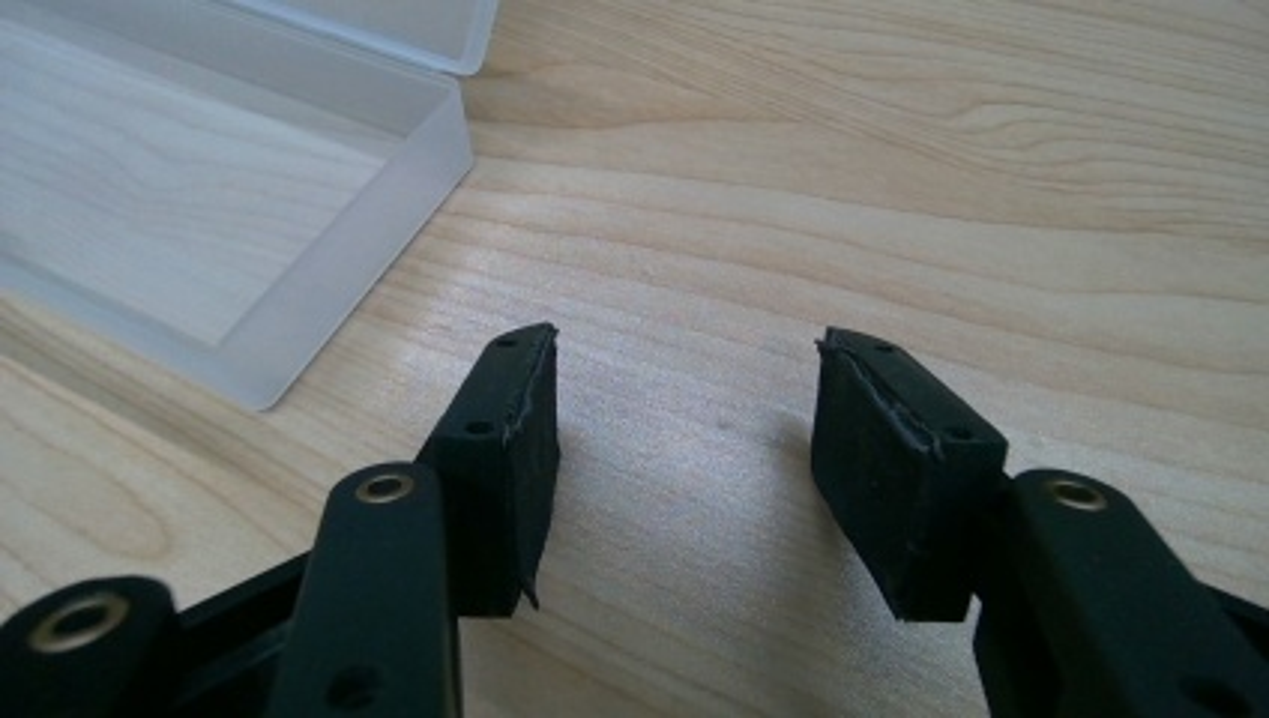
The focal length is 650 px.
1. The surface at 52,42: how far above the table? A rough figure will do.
It's 0.00 meters up.
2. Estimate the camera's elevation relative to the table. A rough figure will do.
The camera is at 0.10 meters.
